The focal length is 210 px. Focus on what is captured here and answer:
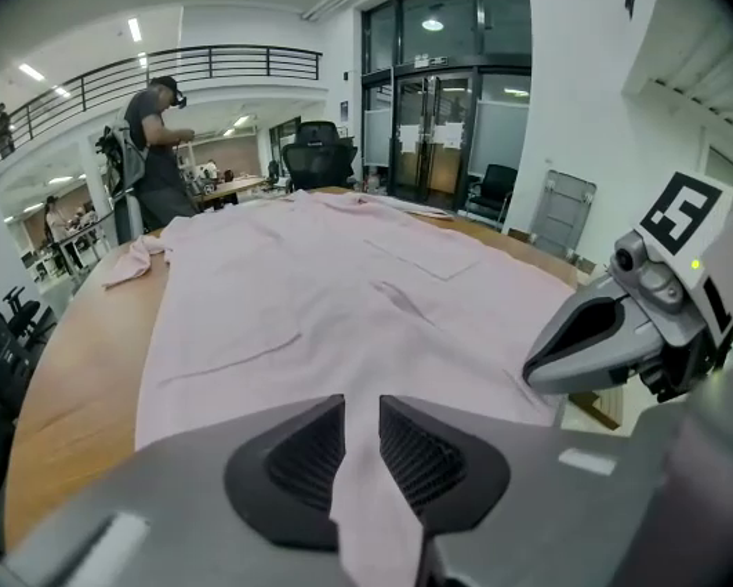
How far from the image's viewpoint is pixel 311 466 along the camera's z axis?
0.224 ft

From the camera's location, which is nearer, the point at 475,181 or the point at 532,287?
the point at 532,287

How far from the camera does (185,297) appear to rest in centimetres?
22.7

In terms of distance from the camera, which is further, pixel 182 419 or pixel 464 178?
pixel 464 178

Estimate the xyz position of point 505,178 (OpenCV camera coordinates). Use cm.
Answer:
(207.0, -169.2, 254.5)

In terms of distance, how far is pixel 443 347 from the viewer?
7.36 inches

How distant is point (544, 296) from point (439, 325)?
19.8 cm

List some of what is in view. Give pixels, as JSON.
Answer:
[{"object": "person", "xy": [159, 154]}, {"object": "pink cloth", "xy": [374, 499]}]

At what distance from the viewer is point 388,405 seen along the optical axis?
0.306 ft

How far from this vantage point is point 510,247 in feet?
1.371

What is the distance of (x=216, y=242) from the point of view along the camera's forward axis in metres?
0.366

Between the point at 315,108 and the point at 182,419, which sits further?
the point at 315,108

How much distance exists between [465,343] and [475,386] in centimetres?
4.7

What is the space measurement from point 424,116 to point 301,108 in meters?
3.599

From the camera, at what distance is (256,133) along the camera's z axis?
15.268ft

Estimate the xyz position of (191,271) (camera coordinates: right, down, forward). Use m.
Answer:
(-0.287, -0.037, 0.278)

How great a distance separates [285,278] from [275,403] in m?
0.172

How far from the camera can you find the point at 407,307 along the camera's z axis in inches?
9.16
